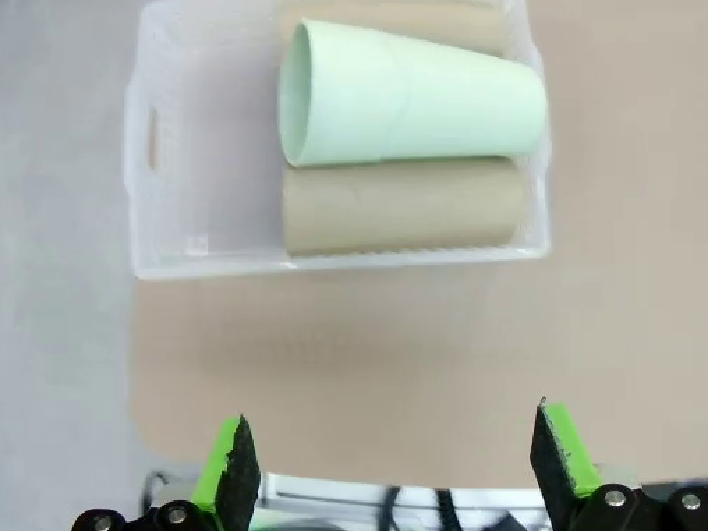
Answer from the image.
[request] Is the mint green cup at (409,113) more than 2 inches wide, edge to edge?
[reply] yes
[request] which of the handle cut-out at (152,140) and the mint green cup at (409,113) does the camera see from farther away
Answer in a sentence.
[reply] The handle cut-out is farther.
